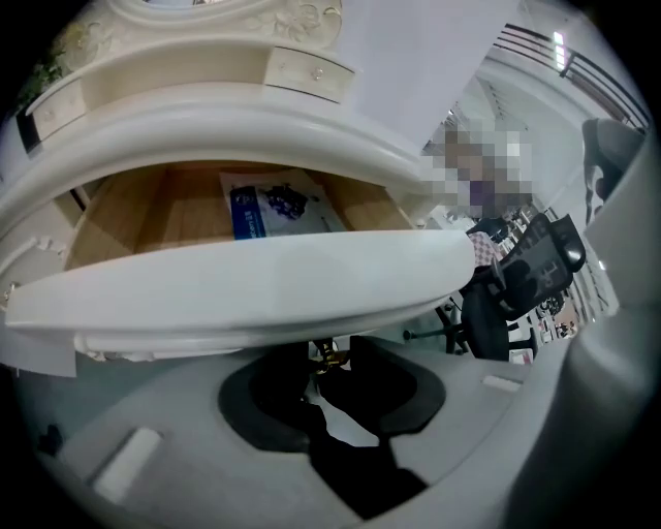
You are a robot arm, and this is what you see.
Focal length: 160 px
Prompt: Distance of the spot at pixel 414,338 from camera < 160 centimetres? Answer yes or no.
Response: yes

